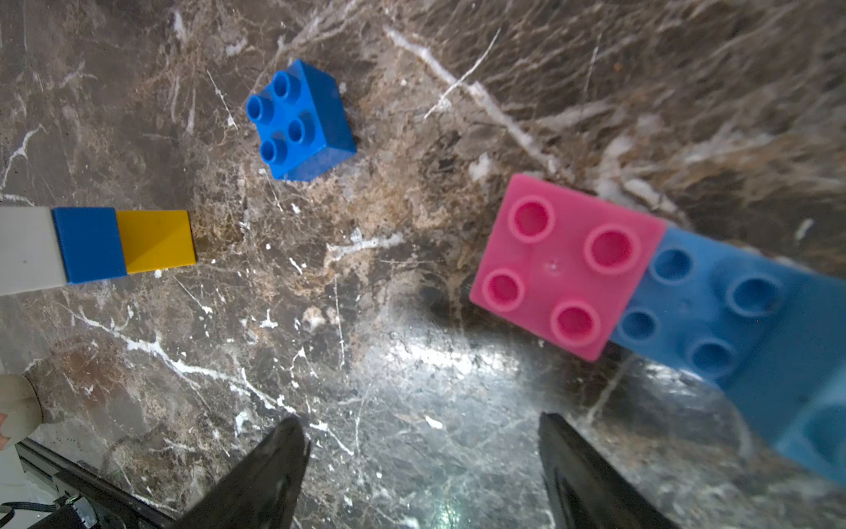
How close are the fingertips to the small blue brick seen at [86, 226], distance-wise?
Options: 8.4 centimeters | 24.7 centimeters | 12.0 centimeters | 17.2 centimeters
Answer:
17.2 centimeters
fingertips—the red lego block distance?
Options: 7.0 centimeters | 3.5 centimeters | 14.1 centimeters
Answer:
7.0 centimeters
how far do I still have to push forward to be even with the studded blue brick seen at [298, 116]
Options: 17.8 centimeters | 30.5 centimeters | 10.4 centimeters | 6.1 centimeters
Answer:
6.1 centimeters
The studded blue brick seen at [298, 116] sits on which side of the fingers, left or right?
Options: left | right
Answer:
left
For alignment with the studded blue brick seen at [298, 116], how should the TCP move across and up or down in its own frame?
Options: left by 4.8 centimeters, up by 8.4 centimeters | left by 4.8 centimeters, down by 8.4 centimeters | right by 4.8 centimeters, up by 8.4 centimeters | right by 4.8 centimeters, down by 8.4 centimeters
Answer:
left by 4.8 centimeters, up by 8.4 centimeters
